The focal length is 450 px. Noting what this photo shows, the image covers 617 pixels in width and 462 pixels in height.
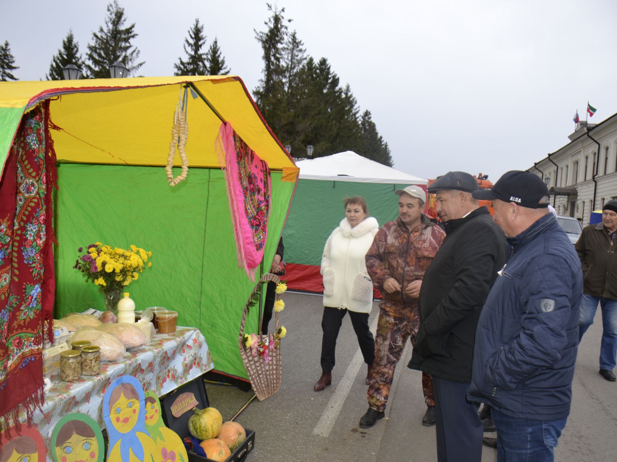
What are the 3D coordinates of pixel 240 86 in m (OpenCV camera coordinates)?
(-0.43, -0.90, 2.80)

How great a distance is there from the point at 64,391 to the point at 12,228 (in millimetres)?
873

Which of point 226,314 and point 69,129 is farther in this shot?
point 226,314

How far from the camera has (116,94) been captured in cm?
269

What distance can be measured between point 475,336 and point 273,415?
2.02m

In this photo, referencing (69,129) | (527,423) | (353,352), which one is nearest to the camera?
(527,423)

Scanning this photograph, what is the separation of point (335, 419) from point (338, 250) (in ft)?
5.00

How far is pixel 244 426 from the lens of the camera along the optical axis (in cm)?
352

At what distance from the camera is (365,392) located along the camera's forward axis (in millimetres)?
4333

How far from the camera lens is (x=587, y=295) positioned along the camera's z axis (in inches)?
202

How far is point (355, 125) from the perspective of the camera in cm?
4992

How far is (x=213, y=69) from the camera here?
35520 millimetres

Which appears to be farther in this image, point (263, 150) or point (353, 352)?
point (353, 352)

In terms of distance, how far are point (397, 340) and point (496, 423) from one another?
59.5 inches

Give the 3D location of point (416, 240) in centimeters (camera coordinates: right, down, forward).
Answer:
(84, 8, 350)

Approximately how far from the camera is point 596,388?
4.82 metres

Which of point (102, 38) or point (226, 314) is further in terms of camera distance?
point (102, 38)

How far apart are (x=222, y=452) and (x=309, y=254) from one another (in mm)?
6447

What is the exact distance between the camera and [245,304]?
13.2ft

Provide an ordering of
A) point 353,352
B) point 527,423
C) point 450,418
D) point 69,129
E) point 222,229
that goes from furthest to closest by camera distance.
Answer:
point 353,352, point 222,229, point 69,129, point 450,418, point 527,423

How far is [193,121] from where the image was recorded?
3214mm

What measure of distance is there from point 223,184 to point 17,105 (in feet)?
8.58

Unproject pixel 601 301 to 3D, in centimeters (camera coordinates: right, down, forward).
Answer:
(327, 79, 510)
